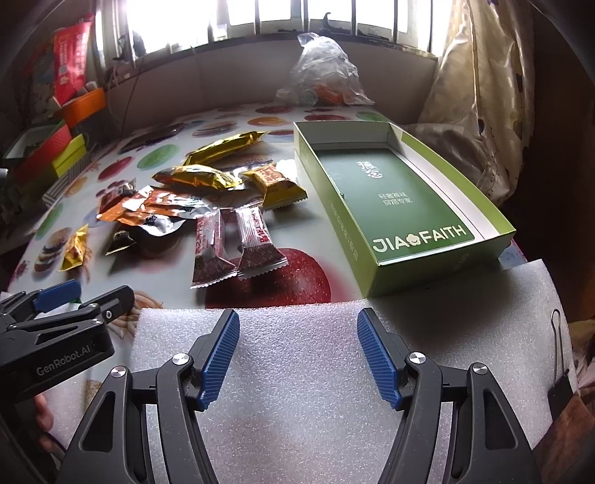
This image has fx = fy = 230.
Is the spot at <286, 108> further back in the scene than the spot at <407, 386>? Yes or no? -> yes
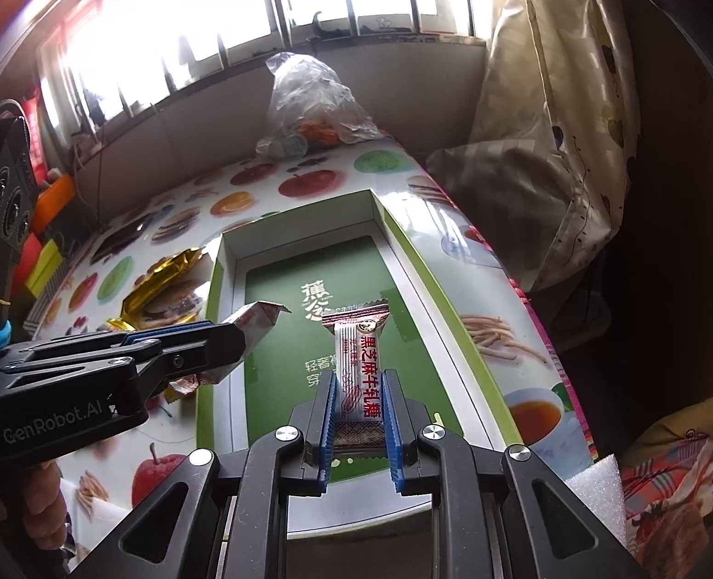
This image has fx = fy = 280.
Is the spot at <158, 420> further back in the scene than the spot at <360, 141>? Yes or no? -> no
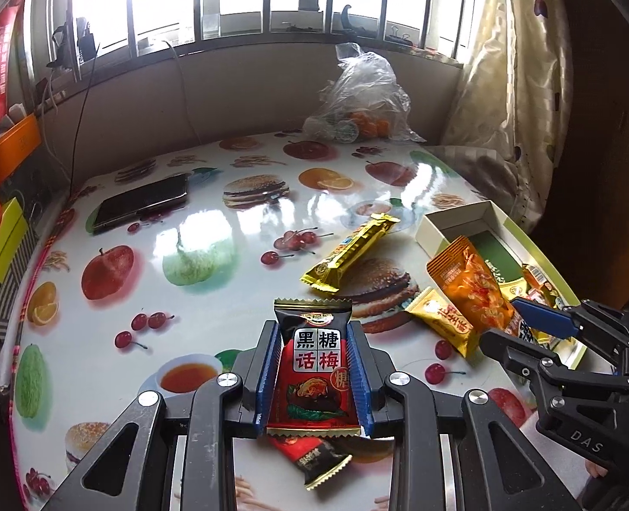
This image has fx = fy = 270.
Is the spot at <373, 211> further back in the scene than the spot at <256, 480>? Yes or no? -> yes
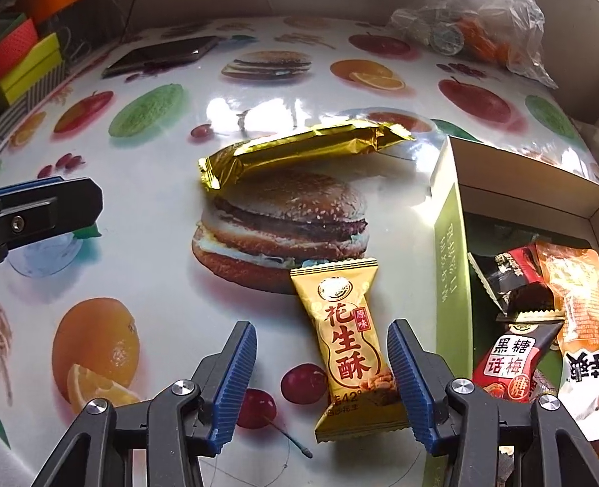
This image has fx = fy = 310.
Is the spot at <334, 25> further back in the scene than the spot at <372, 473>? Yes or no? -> yes
